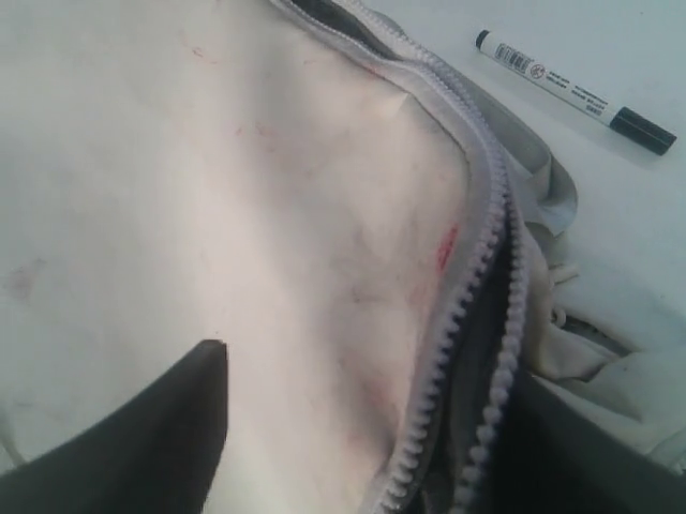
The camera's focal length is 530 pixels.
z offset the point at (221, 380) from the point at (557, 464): 0.04m
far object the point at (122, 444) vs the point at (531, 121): the point at (531, 121)
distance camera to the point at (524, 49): 0.35m
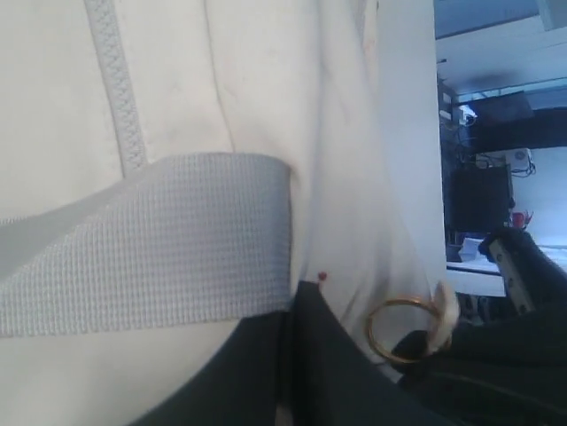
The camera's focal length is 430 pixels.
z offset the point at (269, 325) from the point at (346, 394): 0.02m
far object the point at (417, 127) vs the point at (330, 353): the point at (417, 127)
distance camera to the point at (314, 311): 0.10m
